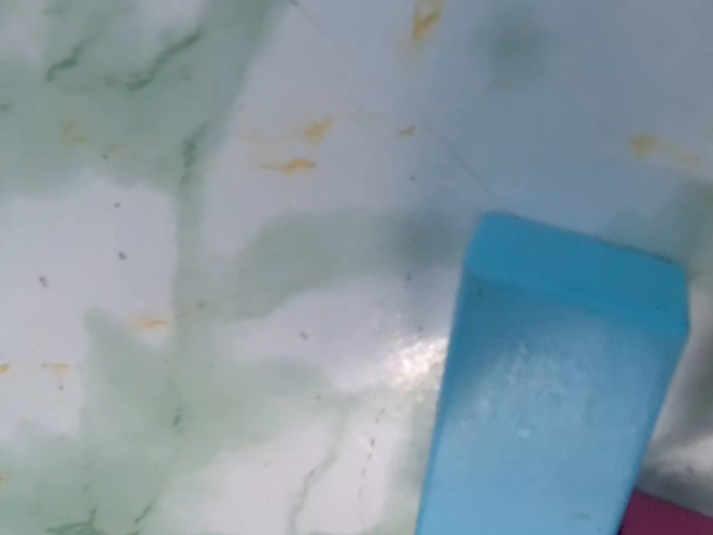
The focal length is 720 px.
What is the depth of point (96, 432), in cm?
13.5
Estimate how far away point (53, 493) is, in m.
0.146
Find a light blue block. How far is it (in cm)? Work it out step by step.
Location: (571, 317)
Opposite edges: (440, 395), (643, 452)
Span in the image = sqrt((643 - 440)**2 + (452 - 395)**2) = 211 px
Physical span ~ 2.7 cm
Depth = focal length * physical span / span in the image = 720 * 2.7 / 211 = 9.2 cm
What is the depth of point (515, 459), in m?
0.097
